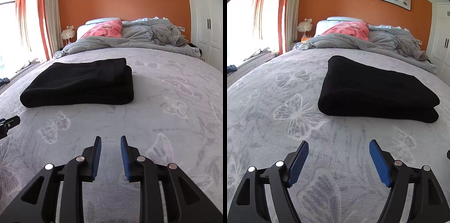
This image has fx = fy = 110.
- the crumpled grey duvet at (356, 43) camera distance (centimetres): 88.6
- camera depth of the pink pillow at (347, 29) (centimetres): 95.7
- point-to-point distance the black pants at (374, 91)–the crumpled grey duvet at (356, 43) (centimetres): 95.1
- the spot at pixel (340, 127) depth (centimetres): 17.5
